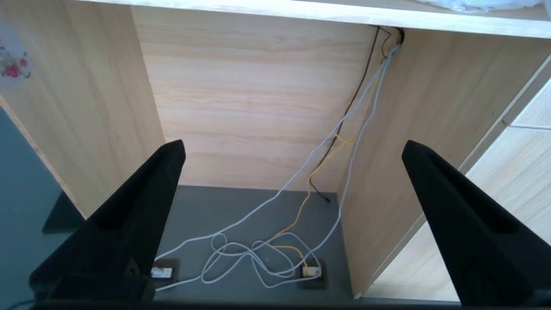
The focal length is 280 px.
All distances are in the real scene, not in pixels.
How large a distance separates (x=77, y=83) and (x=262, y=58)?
48.7 centimetres

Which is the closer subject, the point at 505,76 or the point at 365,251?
the point at 505,76

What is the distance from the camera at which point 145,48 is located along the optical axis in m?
0.840

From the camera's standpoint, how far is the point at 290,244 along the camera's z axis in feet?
3.750

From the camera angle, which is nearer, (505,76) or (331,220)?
(505,76)

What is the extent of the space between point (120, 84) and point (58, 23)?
0.225m

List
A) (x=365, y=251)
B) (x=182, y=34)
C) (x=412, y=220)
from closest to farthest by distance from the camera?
(x=412, y=220) → (x=182, y=34) → (x=365, y=251)

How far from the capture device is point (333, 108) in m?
0.989

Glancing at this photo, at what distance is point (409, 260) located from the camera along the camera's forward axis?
771 millimetres

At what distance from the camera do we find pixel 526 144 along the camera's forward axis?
0.444 meters

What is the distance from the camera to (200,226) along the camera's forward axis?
1174 mm

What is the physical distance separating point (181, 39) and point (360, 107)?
23.54 inches

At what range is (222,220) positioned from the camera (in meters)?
1.195

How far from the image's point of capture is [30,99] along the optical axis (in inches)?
18.02

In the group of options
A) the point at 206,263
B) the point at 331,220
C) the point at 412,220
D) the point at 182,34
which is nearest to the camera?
the point at 412,220

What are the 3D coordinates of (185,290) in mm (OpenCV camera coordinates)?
(-320, 454, 1023)

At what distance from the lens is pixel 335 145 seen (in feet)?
3.607

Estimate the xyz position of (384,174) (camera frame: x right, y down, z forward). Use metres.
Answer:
(0.319, 0.035, 0.848)

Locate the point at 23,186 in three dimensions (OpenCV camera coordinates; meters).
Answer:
(-1.009, 0.094, 1.149)

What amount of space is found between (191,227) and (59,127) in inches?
28.49

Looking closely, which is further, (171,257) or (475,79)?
(171,257)

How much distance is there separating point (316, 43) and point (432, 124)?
0.398m

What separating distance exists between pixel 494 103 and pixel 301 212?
85.6 centimetres
